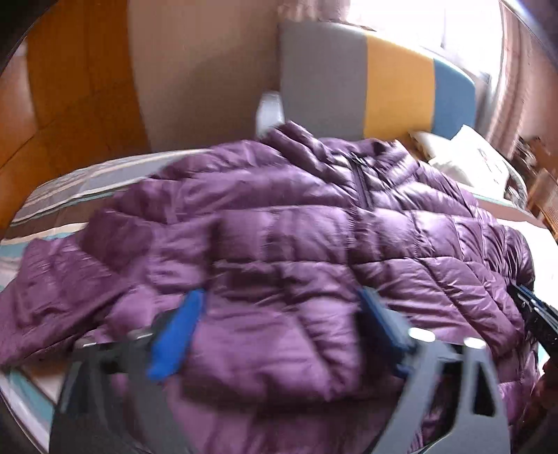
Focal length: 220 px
Operator: In terms of distance to the camera, which is greater: point column 234, row 325 or point column 249, row 92?
Robot: Point column 249, row 92.
Operator: In three-dimensional space, how far apart are point column 109, row 328 and point column 363, row 121? I need it in centimetres. No need to be exact.
Robot: About 100 centimetres.
Operator: How far does the camera sit from point column 299, row 234? I need it in centimetres. No need to be exact.
Robot: About 14 centimetres.
Operator: Can you tell how far point column 363, row 121 is from the camera? I need it in centimetres. No need to be exact.
Robot: About 79 centimetres.
Operator: Compare the depth of point column 208, row 121 and point column 109, row 328. Which is farther?
Robot: Point column 208, row 121.
Operator: what's the real distance point column 249, row 92 to point column 234, row 325
I need it in centimetres. No need to be exact.
Robot: About 126 centimetres.
Operator: Q: distance between point column 299, row 234 and point column 317, row 80? I need it in centimetres. No need to be exact.
Robot: About 85 centimetres.
Operator: How far away from the viewer does point column 317, row 80 sit? I need it in centimetres. No need to be exact.
Robot: About 71 centimetres.
